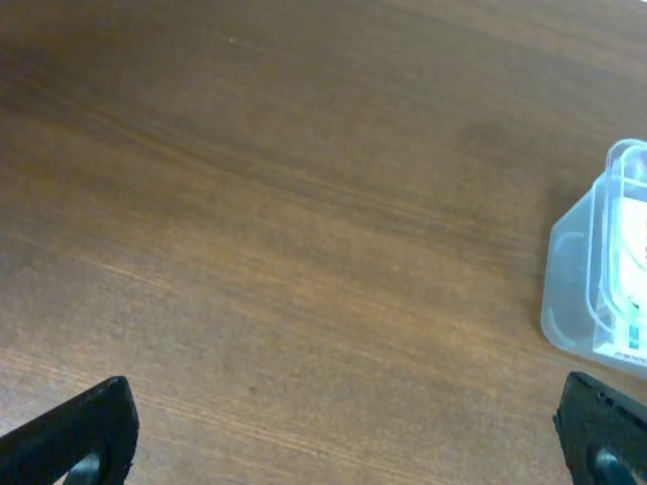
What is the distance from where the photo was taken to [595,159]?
1.317 feet

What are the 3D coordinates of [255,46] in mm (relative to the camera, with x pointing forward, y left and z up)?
(429, 65, 191)

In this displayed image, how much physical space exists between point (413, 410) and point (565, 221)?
0.19 m

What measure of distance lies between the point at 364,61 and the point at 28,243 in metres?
0.33

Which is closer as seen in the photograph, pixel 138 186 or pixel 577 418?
pixel 577 418

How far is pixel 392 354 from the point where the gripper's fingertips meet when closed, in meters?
0.22

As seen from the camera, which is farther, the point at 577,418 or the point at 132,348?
the point at 132,348

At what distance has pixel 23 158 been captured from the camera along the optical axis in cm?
35.7

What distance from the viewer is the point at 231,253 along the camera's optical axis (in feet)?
1.10

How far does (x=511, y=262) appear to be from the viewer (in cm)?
34.8

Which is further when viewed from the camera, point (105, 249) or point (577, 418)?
point (105, 249)

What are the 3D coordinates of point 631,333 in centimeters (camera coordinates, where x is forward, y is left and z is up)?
(25.0, -18.6, -5.5)

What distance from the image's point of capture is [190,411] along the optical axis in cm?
28.6

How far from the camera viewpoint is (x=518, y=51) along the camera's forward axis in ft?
1.50

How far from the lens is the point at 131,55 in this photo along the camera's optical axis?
41.2 centimetres

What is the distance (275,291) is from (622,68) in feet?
1.49

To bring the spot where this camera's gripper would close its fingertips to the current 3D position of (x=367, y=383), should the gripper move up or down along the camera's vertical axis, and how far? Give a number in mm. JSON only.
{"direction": "down", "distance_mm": 63}

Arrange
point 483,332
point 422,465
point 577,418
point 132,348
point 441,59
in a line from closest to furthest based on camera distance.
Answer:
point 577,418, point 422,465, point 132,348, point 483,332, point 441,59

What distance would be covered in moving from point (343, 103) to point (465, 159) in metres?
0.12

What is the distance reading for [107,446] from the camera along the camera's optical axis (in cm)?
8.7

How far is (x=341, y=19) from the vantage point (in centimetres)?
45.7

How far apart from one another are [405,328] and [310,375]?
0.08 m

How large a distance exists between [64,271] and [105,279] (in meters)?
0.03

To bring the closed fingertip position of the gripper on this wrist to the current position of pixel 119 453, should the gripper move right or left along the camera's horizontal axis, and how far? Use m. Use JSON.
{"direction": "left", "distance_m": 0.047}

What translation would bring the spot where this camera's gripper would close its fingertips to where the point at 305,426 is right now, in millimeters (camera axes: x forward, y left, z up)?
(191, 17, -86)

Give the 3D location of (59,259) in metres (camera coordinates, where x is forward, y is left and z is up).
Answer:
(0.324, 0.187, -0.012)

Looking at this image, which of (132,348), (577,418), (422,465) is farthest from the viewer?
(132,348)
